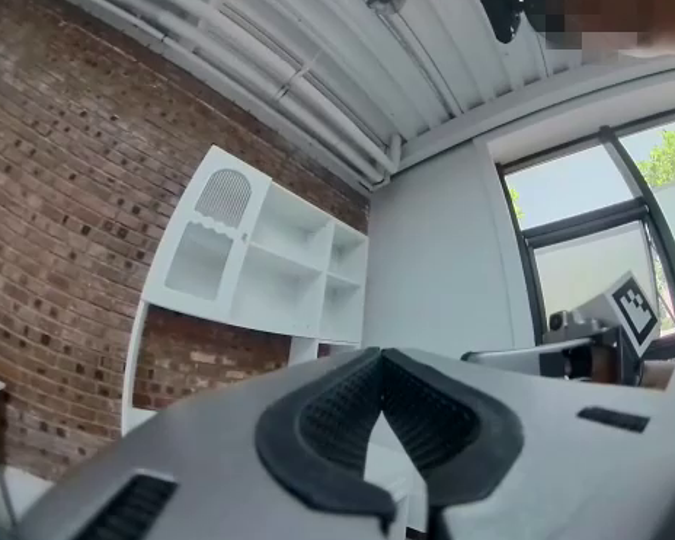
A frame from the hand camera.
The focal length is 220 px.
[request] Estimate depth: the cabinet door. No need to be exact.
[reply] In this image, the depth of the cabinet door is roughly 0.8 meters.
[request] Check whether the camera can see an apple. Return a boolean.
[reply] false
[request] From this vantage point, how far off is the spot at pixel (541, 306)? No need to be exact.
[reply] The spot at pixel (541, 306) lies at roughly 0.9 meters from the camera.
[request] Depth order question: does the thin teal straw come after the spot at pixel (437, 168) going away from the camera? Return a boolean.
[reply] I don't see the thin teal straw anywhere in the frame.
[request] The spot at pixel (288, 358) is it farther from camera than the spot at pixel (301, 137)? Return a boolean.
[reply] false
